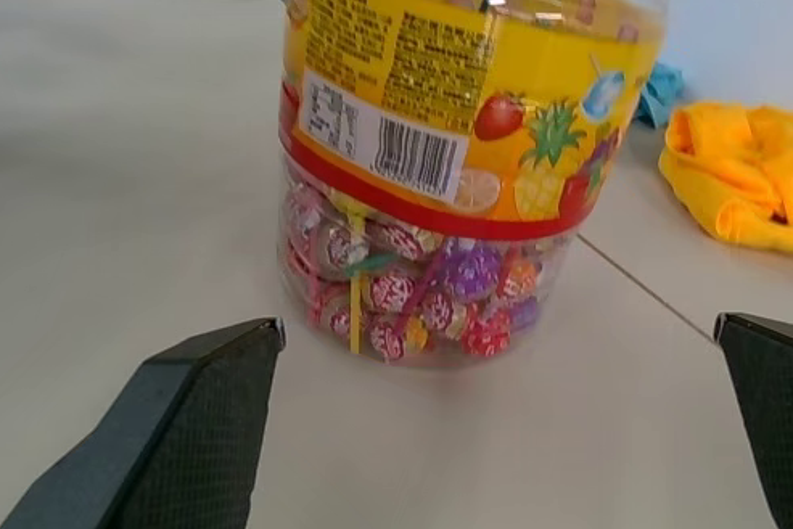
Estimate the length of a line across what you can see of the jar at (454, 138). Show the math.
Real size ≈ 13.2 cm
Opposite edges: (280, 136), (621, 140)
Size in the image = √((621 - 280)² + (140 - 136)²) = 341 px
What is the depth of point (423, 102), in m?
0.21
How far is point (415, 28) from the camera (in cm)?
19.3
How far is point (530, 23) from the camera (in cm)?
19.1
